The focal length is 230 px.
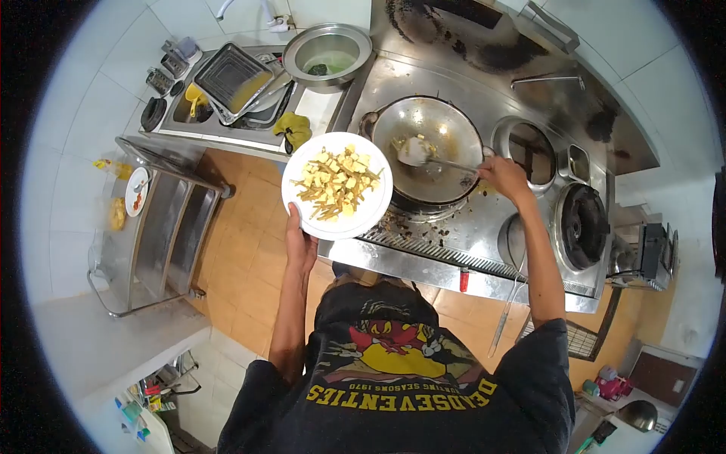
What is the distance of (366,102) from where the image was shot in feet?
2.302

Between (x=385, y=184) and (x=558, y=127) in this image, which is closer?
(x=385, y=184)

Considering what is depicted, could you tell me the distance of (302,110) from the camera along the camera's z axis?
72.8 cm

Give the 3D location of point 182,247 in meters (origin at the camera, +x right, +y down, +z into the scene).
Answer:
(-1.296, 0.138, 1.142)

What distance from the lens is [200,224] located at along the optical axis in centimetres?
115.2

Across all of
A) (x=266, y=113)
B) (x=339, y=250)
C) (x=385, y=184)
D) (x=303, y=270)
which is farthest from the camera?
(x=266, y=113)

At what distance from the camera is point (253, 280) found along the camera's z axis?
1.335 meters

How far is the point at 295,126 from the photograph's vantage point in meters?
0.680

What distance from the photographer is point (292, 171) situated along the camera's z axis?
1.471 feet

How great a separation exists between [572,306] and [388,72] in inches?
47.33

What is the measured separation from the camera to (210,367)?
53.67 inches

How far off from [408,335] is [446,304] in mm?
1165

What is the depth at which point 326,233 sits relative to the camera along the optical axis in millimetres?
464

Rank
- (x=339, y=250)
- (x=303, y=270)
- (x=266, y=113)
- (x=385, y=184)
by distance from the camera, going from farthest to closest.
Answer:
(x=266, y=113) → (x=339, y=250) → (x=385, y=184) → (x=303, y=270)

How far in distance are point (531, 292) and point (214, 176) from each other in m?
1.791

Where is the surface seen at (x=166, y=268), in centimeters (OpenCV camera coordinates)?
(-118.3, 23.6, 88.8)

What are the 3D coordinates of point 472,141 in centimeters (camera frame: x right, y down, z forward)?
(29.1, -25.7, 62.8)

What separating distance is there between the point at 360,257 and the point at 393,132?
37.2cm

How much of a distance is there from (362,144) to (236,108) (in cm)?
63.5

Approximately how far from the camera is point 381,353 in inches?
12.31

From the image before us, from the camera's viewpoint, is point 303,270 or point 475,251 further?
point 475,251

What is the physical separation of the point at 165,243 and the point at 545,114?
188.3cm
